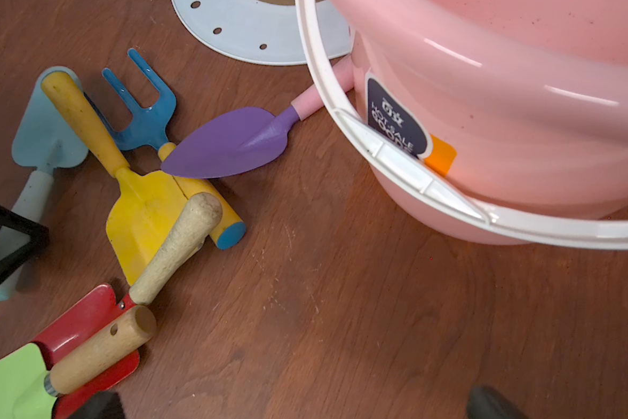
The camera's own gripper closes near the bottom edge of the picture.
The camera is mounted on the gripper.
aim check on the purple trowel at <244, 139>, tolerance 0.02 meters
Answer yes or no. no
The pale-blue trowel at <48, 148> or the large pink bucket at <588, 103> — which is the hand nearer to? large pink bucket
